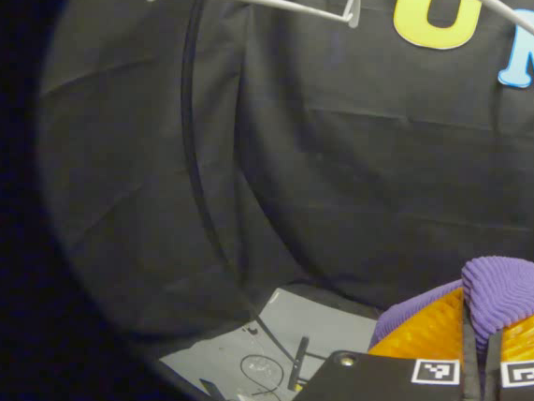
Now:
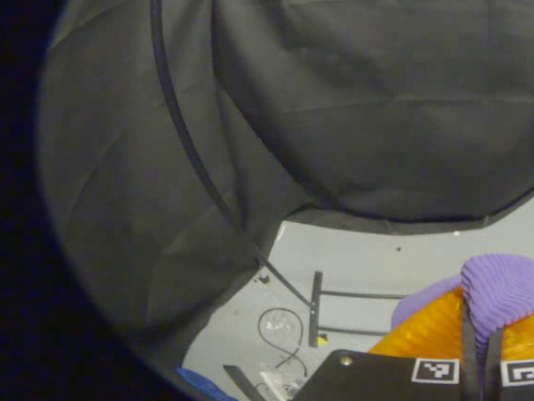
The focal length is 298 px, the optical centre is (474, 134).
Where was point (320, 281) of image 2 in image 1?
[306, 344]
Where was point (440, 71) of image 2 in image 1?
[442, 194]
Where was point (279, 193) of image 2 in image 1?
[278, 266]
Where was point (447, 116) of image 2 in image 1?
[443, 234]
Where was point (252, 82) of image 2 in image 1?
[268, 170]
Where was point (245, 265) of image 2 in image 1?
[237, 316]
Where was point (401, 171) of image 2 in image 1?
[394, 274]
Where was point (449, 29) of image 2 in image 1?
[456, 157]
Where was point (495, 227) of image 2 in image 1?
hidden
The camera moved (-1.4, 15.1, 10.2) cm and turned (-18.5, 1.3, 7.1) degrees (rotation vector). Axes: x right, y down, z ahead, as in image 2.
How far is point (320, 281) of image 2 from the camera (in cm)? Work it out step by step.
In image 1: (306, 344)
Lens distortion: too large to triangulate
Depth by eye ≈ 84.4 cm
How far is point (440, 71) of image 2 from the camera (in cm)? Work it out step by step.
In image 1: (442, 194)
Lens distortion: too large to triangulate
Depth by eye ≈ 96.1 cm
